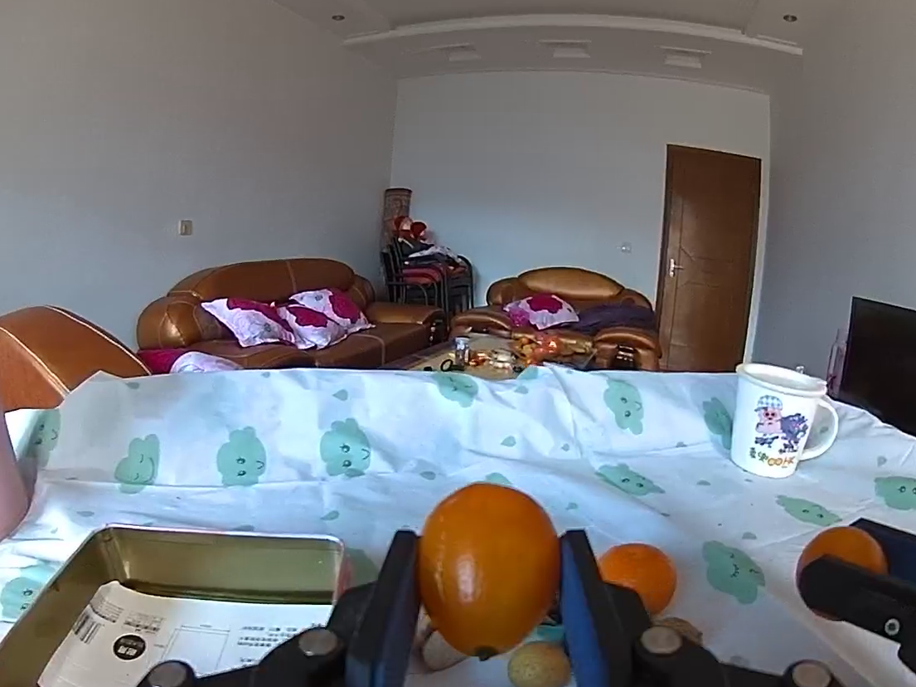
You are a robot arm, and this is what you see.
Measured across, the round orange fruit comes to 31 millimeters.
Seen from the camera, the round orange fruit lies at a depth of 103 millimeters.
